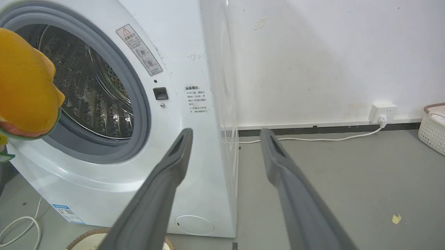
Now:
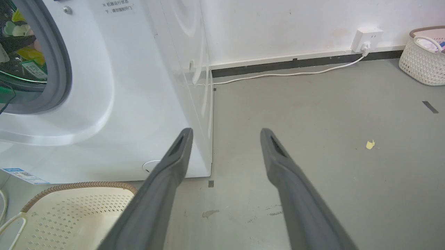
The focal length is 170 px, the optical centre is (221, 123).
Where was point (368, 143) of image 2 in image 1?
[394, 217]
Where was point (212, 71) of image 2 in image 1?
[239, 131]
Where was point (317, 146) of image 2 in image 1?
[342, 216]
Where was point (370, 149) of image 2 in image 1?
[396, 224]
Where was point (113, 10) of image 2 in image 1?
[195, 111]
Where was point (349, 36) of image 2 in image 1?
[365, 109]
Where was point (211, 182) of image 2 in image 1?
[235, 244]
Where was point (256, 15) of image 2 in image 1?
[279, 90]
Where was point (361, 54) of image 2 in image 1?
[378, 125]
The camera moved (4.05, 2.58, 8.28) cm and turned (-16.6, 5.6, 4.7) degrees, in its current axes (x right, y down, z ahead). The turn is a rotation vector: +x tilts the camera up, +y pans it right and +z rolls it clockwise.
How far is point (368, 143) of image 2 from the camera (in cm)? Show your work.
Match in image 1: (394, 217)
Lens distortion: too large to triangulate
Depth ≈ 52.8 cm
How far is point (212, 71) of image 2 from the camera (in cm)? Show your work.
Match in image 1: (239, 131)
Lens distortion: small
Corrected for the turn = (239, 131) rotated by (16.6, -5.6, -4.7) degrees = (221, 80)
Shift in x = 221 - 212 = 9 px, too small to triangulate
Depth ≈ 83.5 cm
